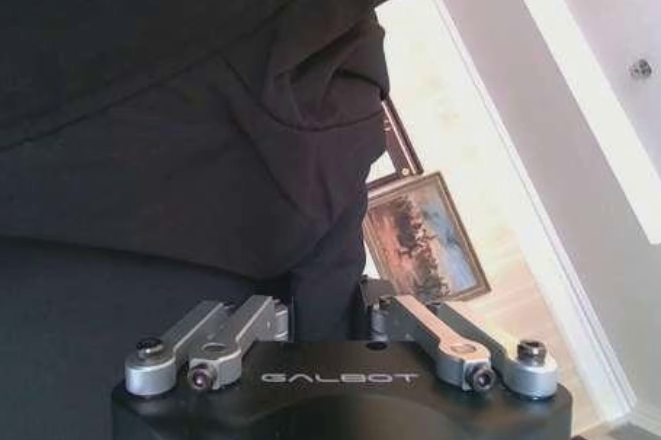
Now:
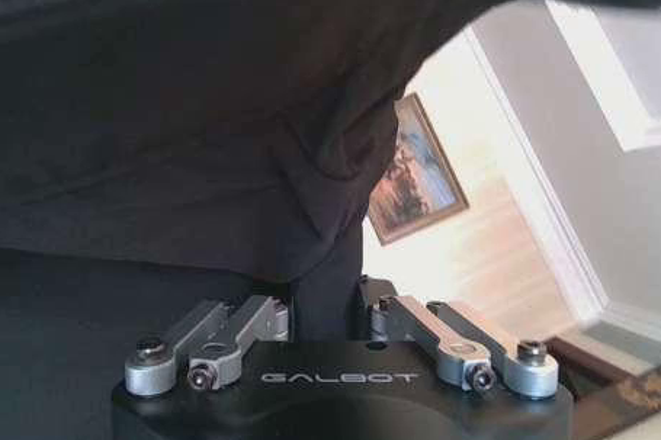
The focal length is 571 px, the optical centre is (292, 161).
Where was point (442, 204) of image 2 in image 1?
[463, 286]
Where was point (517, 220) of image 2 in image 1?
[540, 307]
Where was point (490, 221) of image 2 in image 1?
[511, 307]
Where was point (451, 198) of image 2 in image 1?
[472, 280]
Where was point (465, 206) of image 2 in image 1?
[486, 290]
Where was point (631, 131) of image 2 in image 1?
[659, 225]
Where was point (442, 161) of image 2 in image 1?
[464, 242]
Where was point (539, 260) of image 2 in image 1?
[563, 352]
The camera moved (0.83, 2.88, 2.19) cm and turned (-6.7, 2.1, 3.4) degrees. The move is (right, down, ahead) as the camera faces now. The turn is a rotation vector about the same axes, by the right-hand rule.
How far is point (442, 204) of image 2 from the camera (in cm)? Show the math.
Match in image 1: (463, 286)
Lens distortion: small
Without the rotation = (463, 286) rotated by (6.7, -2.1, -3.4) degrees = (443, 207)
Shift in y = 207 - 204 = 3 px, too small to triangulate
Depth ≈ 359.9 cm
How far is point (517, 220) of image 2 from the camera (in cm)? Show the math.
Match in image 1: (540, 307)
Lens distortion: small
Without the rotation = (540, 307) rotated by (6.7, -2.1, -3.4) degrees = (517, 222)
Shift in y = 222 - 220 = 2 px, too small to triangulate
Depth ≈ 360.6 cm
